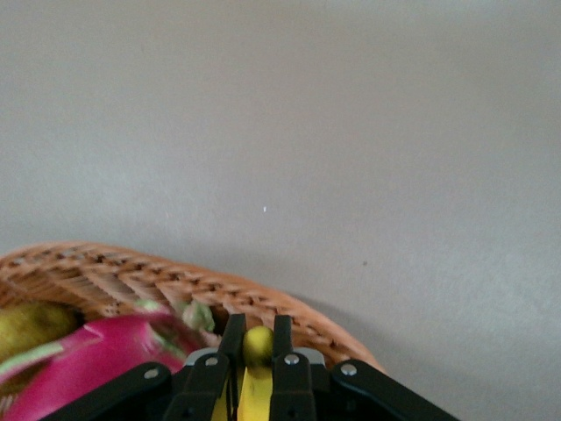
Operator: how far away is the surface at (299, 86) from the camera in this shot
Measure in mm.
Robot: 278
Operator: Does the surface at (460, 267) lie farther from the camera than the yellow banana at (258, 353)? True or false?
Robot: true
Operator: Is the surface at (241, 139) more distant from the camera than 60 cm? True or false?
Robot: false
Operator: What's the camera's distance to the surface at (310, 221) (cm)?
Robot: 25.6
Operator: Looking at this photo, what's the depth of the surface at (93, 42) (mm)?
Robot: 318
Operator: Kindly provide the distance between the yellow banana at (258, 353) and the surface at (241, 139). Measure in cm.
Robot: 18.4
